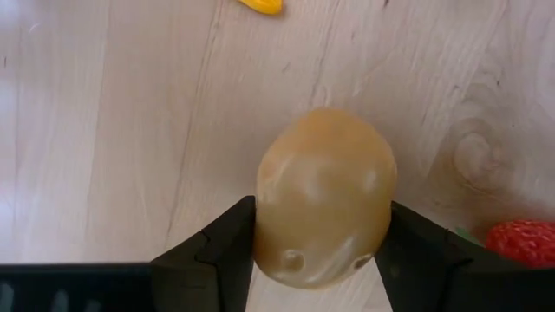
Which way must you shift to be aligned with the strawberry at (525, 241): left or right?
right
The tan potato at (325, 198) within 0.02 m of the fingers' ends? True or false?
false
